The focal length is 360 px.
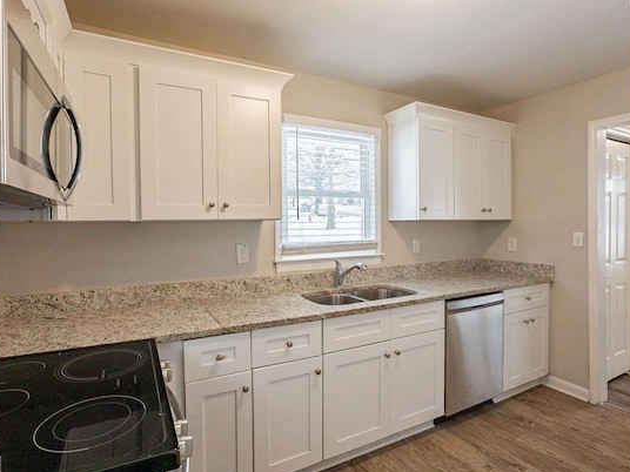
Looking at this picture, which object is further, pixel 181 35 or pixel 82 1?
pixel 181 35

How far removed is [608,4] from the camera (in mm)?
1796

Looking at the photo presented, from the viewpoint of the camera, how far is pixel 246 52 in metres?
2.21

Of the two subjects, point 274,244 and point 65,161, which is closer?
point 65,161

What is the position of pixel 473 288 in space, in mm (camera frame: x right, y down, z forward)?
(1097, 363, 2535)

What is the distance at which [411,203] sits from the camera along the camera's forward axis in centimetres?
272

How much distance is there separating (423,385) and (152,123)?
7.10 feet

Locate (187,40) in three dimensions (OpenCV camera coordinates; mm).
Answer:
(-753, -1153, 2057)

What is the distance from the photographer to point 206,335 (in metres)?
1.56

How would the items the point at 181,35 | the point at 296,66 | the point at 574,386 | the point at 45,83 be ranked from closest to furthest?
the point at 45,83 < the point at 181,35 < the point at 296,66 < the point at 574,386

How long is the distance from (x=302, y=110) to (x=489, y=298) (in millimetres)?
1858

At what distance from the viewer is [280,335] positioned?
1755mm

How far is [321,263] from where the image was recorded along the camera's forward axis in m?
2.58

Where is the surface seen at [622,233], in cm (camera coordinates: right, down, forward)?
(260, -3, 313)

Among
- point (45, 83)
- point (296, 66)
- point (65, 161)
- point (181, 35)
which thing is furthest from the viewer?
point (296, 66)

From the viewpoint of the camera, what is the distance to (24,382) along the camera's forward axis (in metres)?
1.06

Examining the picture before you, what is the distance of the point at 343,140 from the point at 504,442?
2.25m

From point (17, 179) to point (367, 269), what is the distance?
2336 millimetres

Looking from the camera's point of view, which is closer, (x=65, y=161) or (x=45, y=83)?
(x=45, y=83)

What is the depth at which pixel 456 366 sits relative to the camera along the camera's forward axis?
2404mm

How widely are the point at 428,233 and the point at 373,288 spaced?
879 mm

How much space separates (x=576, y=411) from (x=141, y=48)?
3.59 meters

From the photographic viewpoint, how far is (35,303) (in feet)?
5.70
